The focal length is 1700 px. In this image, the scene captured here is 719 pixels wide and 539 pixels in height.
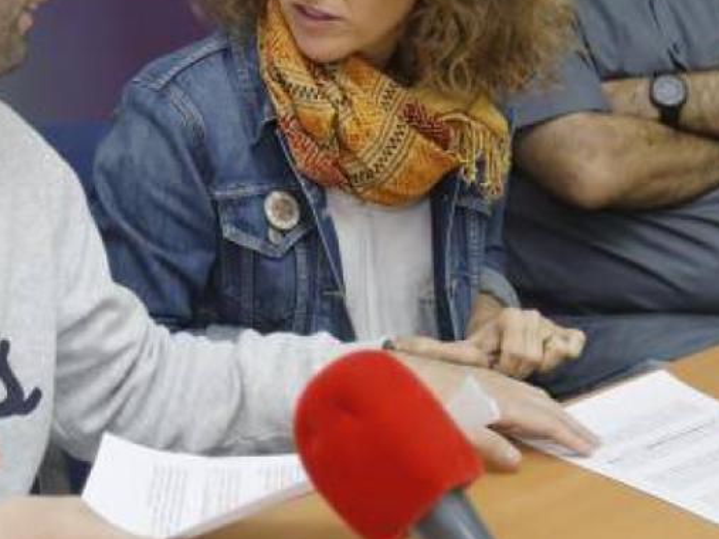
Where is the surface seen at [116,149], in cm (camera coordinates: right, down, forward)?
(-26, -13, 180)

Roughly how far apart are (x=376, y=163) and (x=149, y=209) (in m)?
0.25

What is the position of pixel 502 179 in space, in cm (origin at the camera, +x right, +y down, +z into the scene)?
(16, -10, 197)

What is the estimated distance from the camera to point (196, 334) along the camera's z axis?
172cm

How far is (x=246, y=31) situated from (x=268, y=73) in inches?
3.5

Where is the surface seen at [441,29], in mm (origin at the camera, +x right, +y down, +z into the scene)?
(93, -273, 1932)

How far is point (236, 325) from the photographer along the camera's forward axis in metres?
1.87

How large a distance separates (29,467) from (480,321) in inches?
27.2

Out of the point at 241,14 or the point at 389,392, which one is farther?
the point at 241,14

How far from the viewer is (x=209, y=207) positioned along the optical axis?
1.80 meters

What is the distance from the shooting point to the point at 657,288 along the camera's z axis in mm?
2491

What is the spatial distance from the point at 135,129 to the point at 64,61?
0.81m

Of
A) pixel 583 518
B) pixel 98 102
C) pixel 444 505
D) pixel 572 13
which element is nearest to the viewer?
pixel 444 505

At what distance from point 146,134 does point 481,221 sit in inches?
16.4

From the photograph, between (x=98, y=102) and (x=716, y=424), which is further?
(x=98, y=102)

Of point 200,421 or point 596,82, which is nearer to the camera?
point 200,421

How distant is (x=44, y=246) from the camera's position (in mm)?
1435

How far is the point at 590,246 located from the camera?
2.48m

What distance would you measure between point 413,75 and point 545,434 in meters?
0.59

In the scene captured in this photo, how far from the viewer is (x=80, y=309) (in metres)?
1.48

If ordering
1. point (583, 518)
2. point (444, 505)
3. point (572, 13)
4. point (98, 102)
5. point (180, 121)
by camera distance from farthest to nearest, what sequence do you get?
point (98, 102)
point (572, 13)
point (180, 121)
point (583, 518)
point (444, 505)

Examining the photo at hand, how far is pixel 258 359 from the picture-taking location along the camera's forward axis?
156cm

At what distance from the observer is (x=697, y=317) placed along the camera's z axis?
98.9 inches
